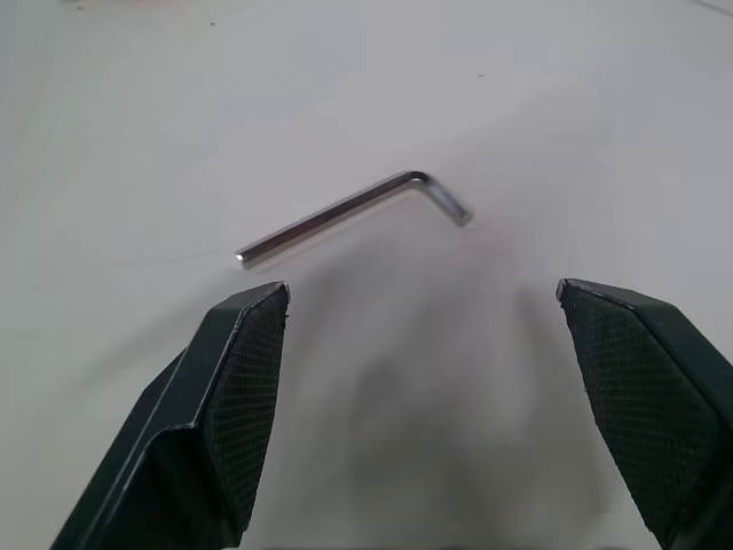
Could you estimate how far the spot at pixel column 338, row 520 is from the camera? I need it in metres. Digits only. 0.089
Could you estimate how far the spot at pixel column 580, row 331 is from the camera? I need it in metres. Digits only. 0.092
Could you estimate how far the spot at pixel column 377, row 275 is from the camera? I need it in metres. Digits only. 0.127
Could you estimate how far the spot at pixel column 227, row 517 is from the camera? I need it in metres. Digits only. 0.066
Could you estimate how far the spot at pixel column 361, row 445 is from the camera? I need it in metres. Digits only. 0.099
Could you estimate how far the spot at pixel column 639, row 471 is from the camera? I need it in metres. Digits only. 0.072
